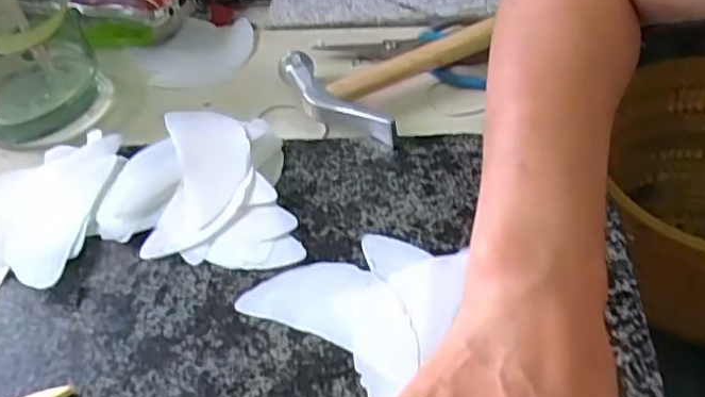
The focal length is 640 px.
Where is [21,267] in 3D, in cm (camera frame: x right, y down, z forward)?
(-20.5, 4.1, 41.5)

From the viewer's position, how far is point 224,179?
1.430 ft

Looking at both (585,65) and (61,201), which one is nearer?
(585,65)

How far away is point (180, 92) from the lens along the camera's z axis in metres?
0.561

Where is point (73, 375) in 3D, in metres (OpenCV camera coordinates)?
(-0.152, 0.095, 0.369)

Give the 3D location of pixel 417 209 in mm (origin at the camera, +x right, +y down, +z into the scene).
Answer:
(42, 6, 413)

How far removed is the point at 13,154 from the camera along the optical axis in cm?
52.7

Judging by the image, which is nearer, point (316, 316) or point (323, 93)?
point (316, 316)

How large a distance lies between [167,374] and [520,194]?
8.52 inches

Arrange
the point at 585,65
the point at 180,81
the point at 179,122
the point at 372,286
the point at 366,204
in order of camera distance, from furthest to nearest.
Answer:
the point at 180,81 → the point at 179,122 → the point at 366,204 → the point at 372,286 → the point at 585,65

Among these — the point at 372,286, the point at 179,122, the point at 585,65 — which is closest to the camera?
the point at 585,65

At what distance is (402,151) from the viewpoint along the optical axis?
0.447m

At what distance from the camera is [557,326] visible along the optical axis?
24.7 centimetres

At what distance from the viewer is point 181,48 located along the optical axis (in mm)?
600

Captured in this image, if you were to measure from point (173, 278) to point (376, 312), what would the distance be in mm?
130

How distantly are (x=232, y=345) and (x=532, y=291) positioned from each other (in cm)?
18.4

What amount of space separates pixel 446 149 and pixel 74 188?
263 mm

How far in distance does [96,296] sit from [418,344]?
19.8 centimetres

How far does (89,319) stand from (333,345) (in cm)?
14.9

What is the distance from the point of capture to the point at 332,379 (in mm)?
346

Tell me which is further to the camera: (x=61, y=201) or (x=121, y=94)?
(x=121, y=94)

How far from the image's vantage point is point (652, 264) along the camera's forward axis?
0.918 m

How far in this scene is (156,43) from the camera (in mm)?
615
